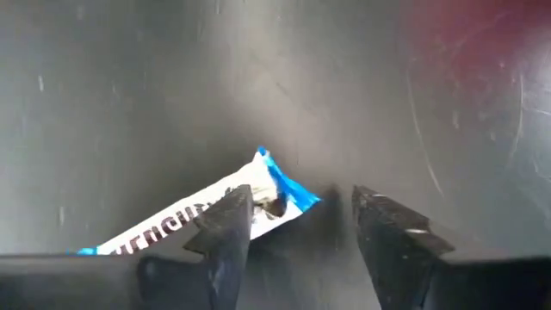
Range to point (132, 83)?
118 mm.
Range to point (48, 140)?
114 mm.
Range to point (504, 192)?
133 mm.
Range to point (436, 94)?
132 mm.
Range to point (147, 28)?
120 mm.
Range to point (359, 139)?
127 mm.
